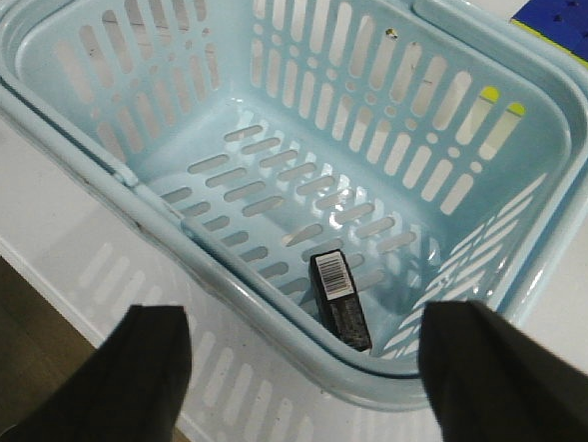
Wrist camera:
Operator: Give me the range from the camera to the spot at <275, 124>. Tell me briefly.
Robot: Looking through the camera, the spot at <275, 124> is about 46.8 centimetres away.
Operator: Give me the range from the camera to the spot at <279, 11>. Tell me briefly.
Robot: Looking through the camera, the spot at <279, 11> is about 38.0 centimetres away.
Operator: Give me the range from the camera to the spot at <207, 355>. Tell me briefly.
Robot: Looking through the camera, the spot at <207, 355> is about 37.8 centimetres away.
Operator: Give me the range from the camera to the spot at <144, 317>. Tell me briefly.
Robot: Looking through the camera, the spot at <144, 317> is about 10.6 centimetres away.
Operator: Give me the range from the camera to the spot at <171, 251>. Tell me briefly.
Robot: Looking through the camera, the spot at <171, 251> is about 22.1 centimetres away.
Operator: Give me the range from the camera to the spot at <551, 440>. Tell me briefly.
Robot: Looking through the camera, the spot at <551, 440> is about 7.4 centimetres away.
